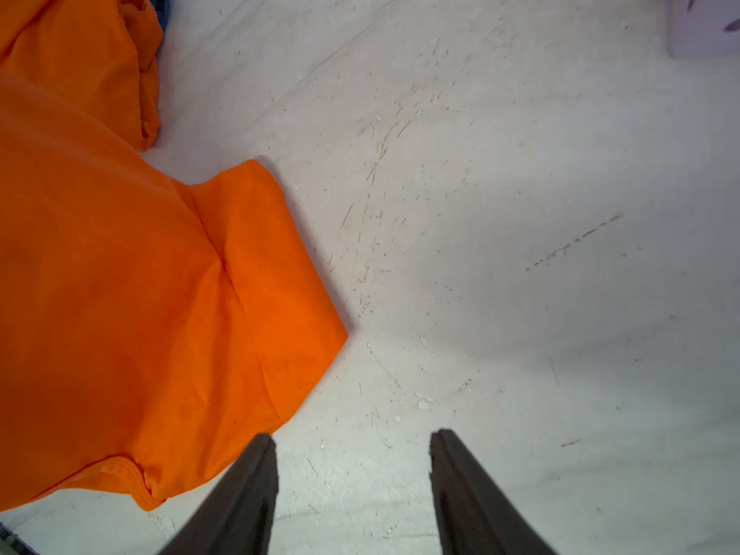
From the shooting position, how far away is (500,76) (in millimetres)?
208

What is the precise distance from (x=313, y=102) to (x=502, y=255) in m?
0.188

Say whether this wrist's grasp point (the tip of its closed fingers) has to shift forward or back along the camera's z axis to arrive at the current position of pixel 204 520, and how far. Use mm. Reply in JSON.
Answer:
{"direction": "back", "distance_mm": 34}

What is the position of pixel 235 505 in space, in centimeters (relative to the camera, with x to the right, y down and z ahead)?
(-3.0, 4.7, 6.8)

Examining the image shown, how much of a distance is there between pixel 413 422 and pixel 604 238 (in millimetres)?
145

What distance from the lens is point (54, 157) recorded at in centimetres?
15.0

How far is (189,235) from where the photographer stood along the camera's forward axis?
208mm

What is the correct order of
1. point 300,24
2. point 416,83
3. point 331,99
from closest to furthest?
point 416,83 < point 331,99 < point 300,24

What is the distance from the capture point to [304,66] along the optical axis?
264 millimetres

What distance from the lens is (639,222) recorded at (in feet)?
0.568

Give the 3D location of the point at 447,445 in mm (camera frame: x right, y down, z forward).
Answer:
(21, 44, 90)

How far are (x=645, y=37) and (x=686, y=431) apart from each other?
0.196 metres

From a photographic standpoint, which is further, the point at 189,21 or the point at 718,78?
the point at 189,21

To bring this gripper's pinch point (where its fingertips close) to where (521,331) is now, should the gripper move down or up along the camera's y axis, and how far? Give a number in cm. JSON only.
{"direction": "up", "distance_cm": 2.0}

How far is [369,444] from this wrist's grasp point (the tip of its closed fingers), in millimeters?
118

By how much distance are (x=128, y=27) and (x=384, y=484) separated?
0.456 metres

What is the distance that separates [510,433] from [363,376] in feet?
0.293

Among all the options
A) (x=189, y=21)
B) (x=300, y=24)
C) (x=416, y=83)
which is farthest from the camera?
(x=189, y=21)

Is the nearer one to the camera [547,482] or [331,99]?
[547,482]

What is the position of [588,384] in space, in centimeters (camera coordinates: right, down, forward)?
(11.3, 5.2, 17.1)

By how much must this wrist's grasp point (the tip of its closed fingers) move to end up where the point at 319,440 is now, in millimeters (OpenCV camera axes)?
(-29, 55, 117)

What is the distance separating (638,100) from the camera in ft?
0.593

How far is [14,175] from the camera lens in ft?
0.448

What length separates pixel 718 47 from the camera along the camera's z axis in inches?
6.53

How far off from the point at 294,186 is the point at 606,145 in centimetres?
20.6

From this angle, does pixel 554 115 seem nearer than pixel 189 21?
Yes

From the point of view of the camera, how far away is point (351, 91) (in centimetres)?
24.4
